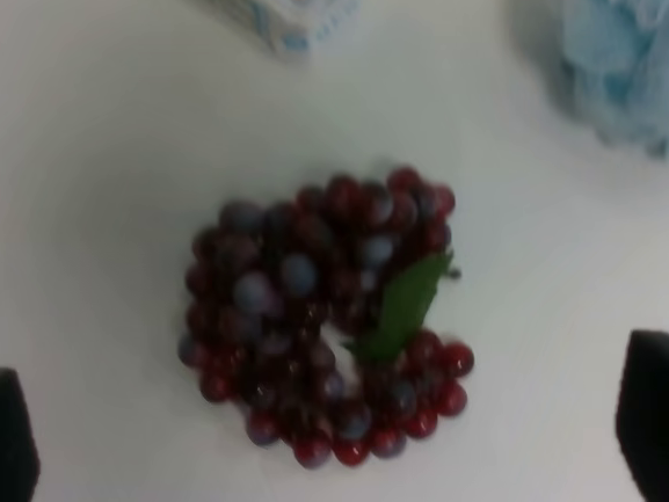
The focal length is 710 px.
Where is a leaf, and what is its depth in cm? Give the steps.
Pixel: (411, 293)
Opposite edges: (367, 359), (438, 255)
Apparent size = √((438 − 367)² + (359 − 255)²) = 126 px
Physical size ≈ 6.0 cm
Depth = focal length × physical size / apparent size = 710 × 6.0 / 126 = 33.8 cm
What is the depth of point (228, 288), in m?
0.310
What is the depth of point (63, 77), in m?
0.392
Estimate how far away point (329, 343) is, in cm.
36.0
